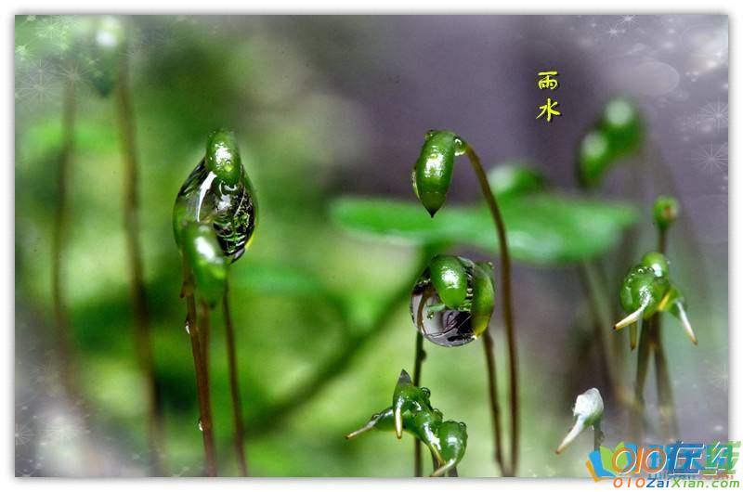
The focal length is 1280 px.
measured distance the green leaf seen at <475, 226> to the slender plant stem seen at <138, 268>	1.9cm
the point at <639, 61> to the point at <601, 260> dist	1.1cm
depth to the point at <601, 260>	7.2cm
